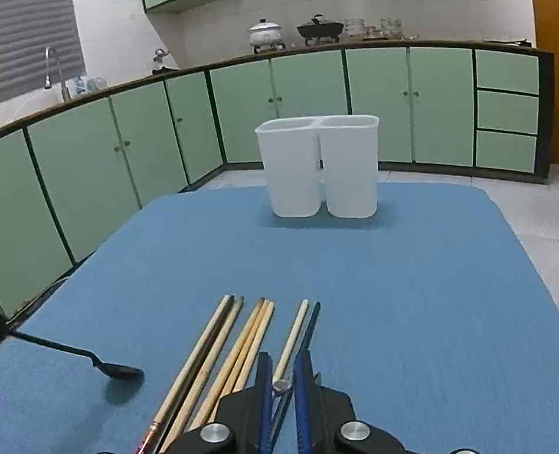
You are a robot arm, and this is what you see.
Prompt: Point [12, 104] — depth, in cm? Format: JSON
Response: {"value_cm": 155.4}

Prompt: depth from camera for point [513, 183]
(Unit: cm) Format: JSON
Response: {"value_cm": 176.9}

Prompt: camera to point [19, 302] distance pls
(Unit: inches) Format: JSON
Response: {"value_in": 48.5}

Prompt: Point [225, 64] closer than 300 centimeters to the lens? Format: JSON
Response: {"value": true}

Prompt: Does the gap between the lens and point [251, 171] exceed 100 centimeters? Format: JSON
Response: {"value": true}

